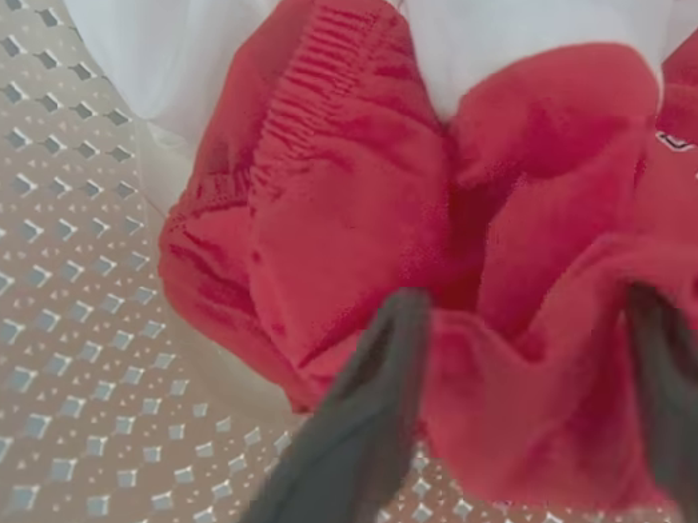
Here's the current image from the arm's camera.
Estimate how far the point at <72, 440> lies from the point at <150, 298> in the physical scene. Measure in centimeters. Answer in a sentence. A string stretched from the point at <150, 298> to the point at <72, 440> would measure 4.9 centimetres.
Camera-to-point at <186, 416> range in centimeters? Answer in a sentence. The depth of the point at <186, 416> is 23.4 centimetres.
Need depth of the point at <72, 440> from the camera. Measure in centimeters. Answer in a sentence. The depth of the point at <72, 440> is 21.8 centimetres.
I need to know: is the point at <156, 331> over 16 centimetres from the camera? Yes
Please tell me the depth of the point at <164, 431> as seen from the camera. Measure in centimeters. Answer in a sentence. From where the picture was taken, the point at <164, 431> is about 22.9 centimetres away.
